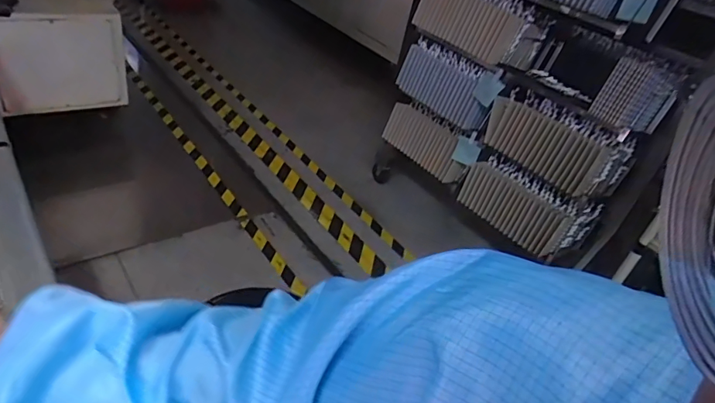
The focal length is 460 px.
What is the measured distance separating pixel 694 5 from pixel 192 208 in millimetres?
1757

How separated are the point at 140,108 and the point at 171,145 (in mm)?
185

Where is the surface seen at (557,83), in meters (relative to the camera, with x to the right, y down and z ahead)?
(0.530, -0.312, 1.228)

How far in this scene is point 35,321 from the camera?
13.70 inches

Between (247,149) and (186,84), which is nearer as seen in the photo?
(247,149)

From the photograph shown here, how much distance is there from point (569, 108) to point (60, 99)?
65.68 inches

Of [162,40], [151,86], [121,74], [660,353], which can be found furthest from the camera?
[162,40]

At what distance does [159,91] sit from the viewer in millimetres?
2174

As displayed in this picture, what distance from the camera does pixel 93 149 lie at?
75.21 inches

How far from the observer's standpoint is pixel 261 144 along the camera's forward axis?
2.06 meters

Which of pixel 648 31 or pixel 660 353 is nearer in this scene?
pixel 660 353

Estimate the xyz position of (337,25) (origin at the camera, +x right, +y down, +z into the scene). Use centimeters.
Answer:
(-11.5, -102.5, 271.3)

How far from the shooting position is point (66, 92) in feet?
5.31

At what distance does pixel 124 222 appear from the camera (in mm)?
1834

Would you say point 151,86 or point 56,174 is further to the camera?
point 151,86

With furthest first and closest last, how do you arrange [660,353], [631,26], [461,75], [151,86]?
1. [151,86]
2. [461,75]
3. [631,26]
4. [660,353]

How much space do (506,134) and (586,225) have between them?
39.2 centimetres

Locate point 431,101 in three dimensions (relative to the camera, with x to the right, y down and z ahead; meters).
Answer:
(0.249, -0.338, 1.563)

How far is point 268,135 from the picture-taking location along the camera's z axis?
2116 mm

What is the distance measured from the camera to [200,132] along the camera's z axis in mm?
2039

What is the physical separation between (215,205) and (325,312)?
153.8 cm

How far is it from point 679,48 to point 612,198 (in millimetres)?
453

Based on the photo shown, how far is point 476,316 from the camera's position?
23.6 centimetres
